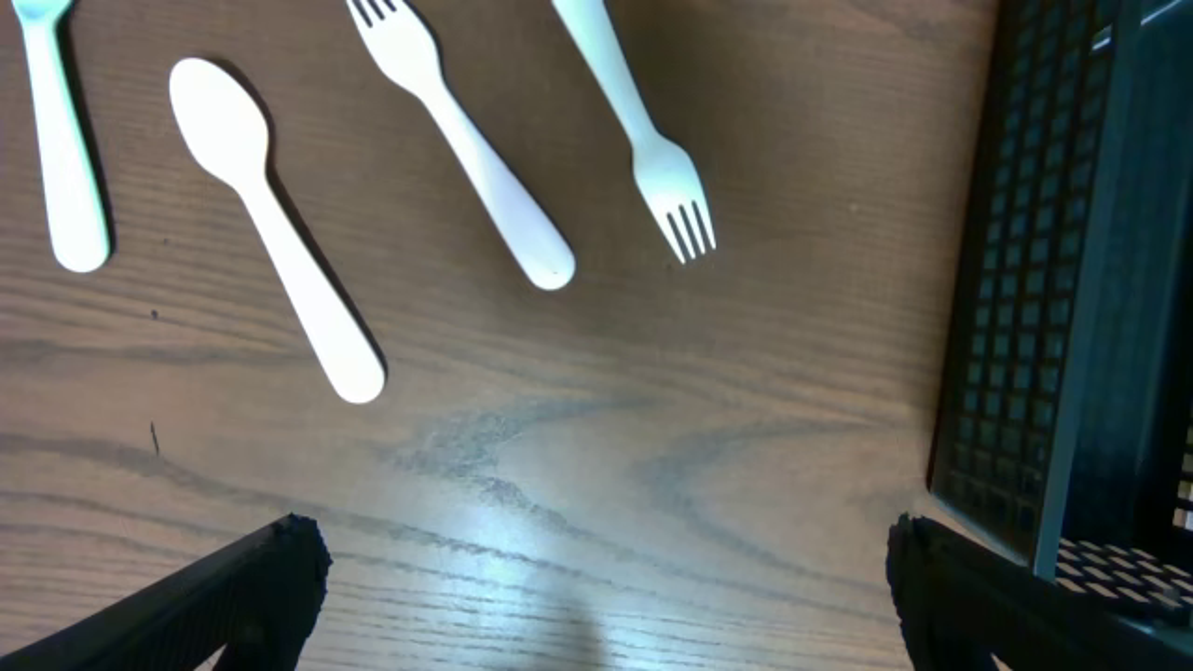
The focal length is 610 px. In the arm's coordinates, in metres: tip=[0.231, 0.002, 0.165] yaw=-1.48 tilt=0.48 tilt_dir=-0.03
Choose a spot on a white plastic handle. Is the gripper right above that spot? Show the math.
White plastic handle: at (349, 362)
Spot straight below the gripper: (574, 418)
Offset right in the picture ≈ -0.098 m
Offset up in the picture ≈ 0.024 m
Picture right, in the arm's axes = (cos(yaw), sin(yaw)) = (cos(-1.48), sin(-1.48)) = (0.091, -0.996)
Picture up, in the arm's axes = (-sin(yaw), cos(yaw)) = (0.996, 0.091)
Move = offset right × picture right + offset up × picture up = -0.098 × (0.091, -0.996) + 0.024 × (0.996, 0.091) = (0.015, 0.100) m
Target = tip + move = (0.231, 0.002) + (0.015, 0.100) = (0.246, 0.102) m
Length of the move = √(0.015² + 0.100²) = 0.101 m
Lined up (within 0.02 m)? 0.101 ≥ 0.02, so no
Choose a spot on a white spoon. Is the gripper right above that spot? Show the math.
White spoon: at (220, 120)
Spot straight below the gripper: (574, 418)
Offset right in the picture ≈ -0.155 m
Offset up in the picture ≈ 0.129 m
Picture right, in the arm's axes = (cos(yaw), sin(yaw)) = (cos(-1.48), sin(-1.48)) = (0.091, -0.996)
Picture up, in the arm's axes = (-sin(yaw), cos(yaw)) = (0.996, 0.091)
Move = offset right × picture right + offset up × picture up = -0.155 × (0.091, -0.996) + 0.129 × (0.996, 0.091) = (0.114, 0.166) m
Target = tip + move = (0.231, 0.002) + (0.114, 0.166) = (0.345, 0.168) m
Length of the move = √(0.114² + 0.166²) = 0.201 m
Lined up (within 0.02 m)? 0.201 ≥ 0.02, so no
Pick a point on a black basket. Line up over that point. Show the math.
Black basket: at (1063, 453)
Spot straight below the gripper: (574, 418)
Offset right in the picture ≈ 0.161 m
Offset up in the picture ≈ -0.002 m
Picture right, in the arm's axes = (cos(yaw), sin(yaw)) = (cos(-1.48), sin(-1.48)) = (0.091, -0.996)
Picture up, in the arm's axes = (-sin(yaw), cos(yaw)) = (0.996, 0.091)
Move = offset right × picture right + offset up × picture up = 0.161 × (0.091, -0.996) + (-0.002) × (0.996, 0.091) = (0.013, -0.161) m
Target = tip + move = (0.231, 0.002) + (0.013, -0.161) = (0.244, -0.159) m
Length of the move = √(0.013² + (-0.161)²) = 0.162 m
Already lined up (within 0.02 m)? 0.162 ≥ 0.02, so no
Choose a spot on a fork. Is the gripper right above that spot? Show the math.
Fork: at (664, 168)
Spot straight below the gripper: (574, 418)
Offset right in the picture ≈ 0.038 m
Offset up in the picture ≈ 0.111 m
Picture right, in the arm's axes = (cos(yaw), sin(yaw)) = (cos(-1.48), sin(-1.48)) = (0.091, -0.996)
Picture up, in the arm's axes = (-sin(yaw), cos(yaw)) = (0.996, 0.091)
Move = offset right × picture right + offset up × picture up = 0.038 × (0.091, -0.996) + 0.111 × (0.996, 0.091) = (0.114, -0.028) m
Target = tip + move = (0.231, 0.002) + (0.114, -0.028) = (0.345, -0.026) m
Length of the move = √(0.114² + (-0.028)²) = 0.117 m
Lined up (within 0.02 m)? 0.117 ≥ 0.02, so no
